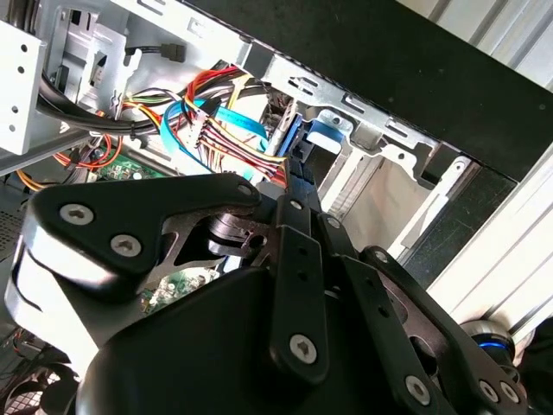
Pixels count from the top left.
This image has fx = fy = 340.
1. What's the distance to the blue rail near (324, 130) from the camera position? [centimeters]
The depth is 15.8 cm.
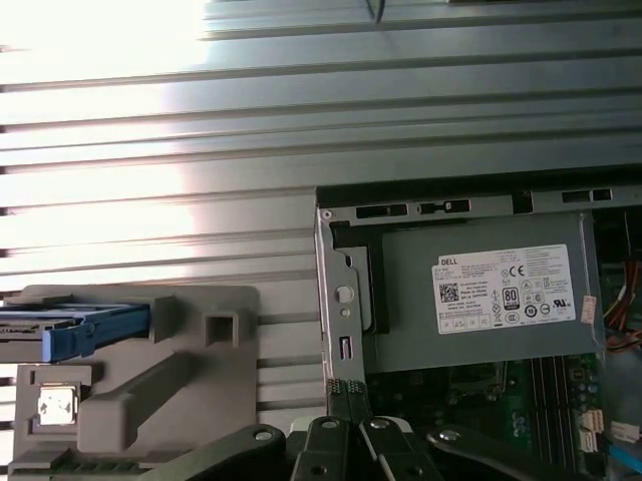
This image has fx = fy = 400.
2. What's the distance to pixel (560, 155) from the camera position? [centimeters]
The depth is 38.7 cm.
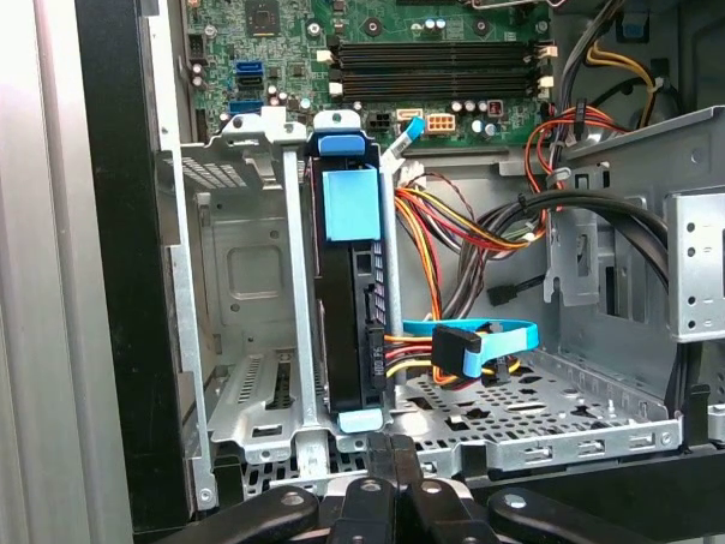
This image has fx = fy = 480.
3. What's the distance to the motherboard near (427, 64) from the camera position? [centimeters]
The depth is 31.2 cm.
